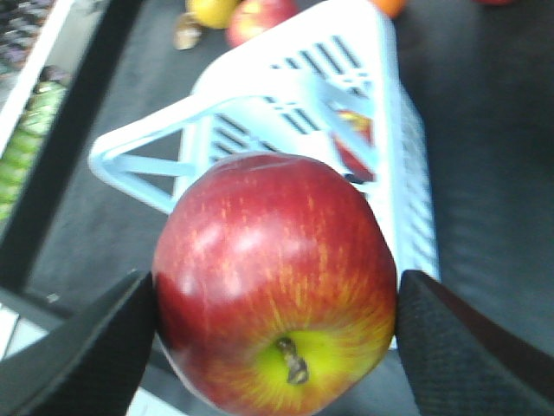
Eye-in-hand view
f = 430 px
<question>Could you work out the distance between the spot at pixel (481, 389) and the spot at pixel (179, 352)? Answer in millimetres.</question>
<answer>The distance separating the spot at pixel (481, 389) and the spot at pixel (179, 352) is roughly 72 mm.</answer>
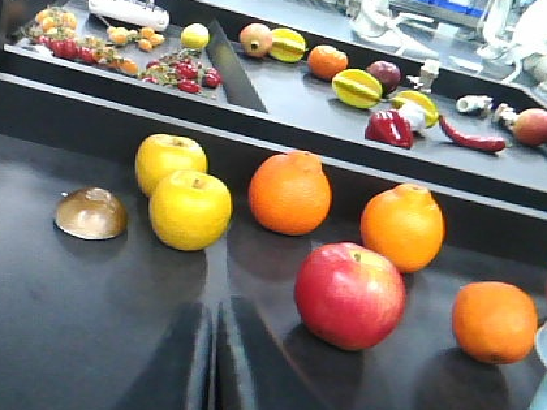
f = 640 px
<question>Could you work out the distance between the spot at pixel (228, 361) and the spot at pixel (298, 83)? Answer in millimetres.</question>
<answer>The distance separating the spot at pixel (228, 361) and the spot at pixel (298, 83) is roughly 1385 mm.</answer>
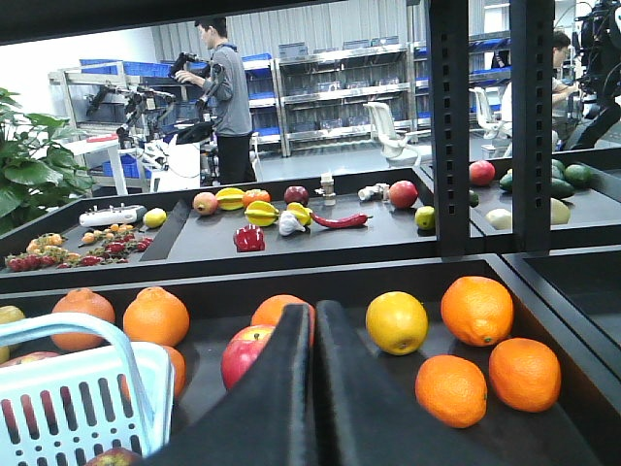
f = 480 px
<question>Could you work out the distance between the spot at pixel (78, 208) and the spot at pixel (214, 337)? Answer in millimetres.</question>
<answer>The distance separating the spot at pixel (78, 208) and the spot at pixel (214, 337) is roughly 1042 mm.</answer>
